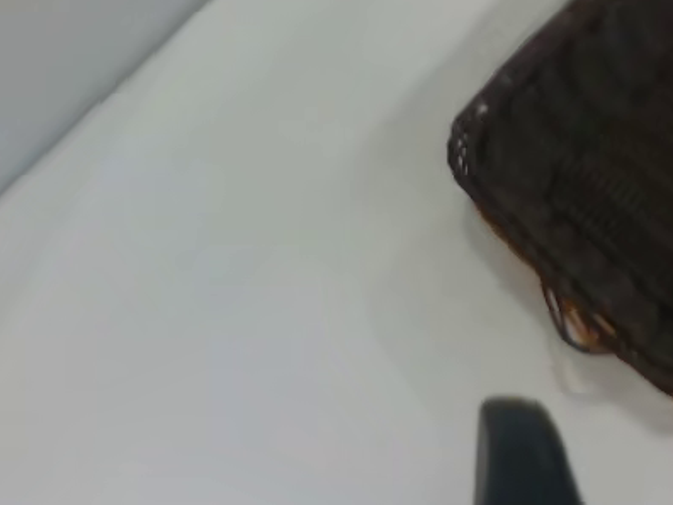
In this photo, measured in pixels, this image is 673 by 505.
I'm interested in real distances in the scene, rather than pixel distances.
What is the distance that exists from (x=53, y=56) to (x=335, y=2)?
0.207 m

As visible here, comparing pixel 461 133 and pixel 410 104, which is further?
pixel 410 104

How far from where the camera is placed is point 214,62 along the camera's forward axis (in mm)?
780

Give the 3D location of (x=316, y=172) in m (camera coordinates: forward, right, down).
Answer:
(0.733, -0.014, -0.057)

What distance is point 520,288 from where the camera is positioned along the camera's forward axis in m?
0.672

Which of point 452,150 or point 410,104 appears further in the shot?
point 410,104

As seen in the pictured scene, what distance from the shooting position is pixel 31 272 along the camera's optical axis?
77.4 cm

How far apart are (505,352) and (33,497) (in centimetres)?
33.8

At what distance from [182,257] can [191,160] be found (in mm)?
74

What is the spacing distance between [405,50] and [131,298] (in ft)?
0.868

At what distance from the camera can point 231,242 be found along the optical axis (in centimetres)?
73.6

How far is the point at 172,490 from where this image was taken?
0.699 m

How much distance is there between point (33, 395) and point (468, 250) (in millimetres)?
325

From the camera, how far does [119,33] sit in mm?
763

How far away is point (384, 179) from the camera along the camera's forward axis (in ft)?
2.353

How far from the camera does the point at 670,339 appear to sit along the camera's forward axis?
1.707 ft

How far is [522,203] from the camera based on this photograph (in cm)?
55.7

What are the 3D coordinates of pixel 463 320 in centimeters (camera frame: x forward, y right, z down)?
(67.6, 8.2, 4.4)

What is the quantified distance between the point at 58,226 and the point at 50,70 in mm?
117

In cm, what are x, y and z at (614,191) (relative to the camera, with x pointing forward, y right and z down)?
(62.0, 16.5, -3.7)

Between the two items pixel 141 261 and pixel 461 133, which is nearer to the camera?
pixel 461 133
